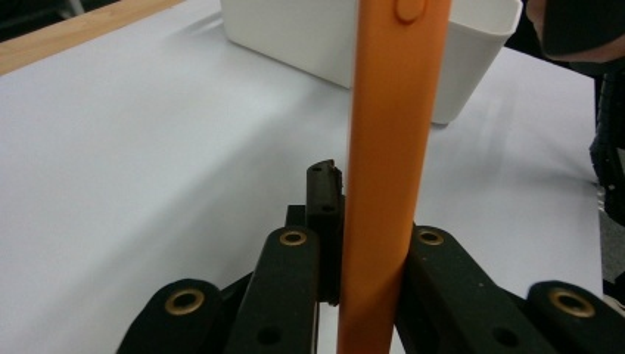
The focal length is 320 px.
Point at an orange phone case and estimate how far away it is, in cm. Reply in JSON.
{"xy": [403, 25], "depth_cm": 5.0}
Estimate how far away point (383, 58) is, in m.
0.052
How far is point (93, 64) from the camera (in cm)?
31.2
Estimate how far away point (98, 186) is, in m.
0.223
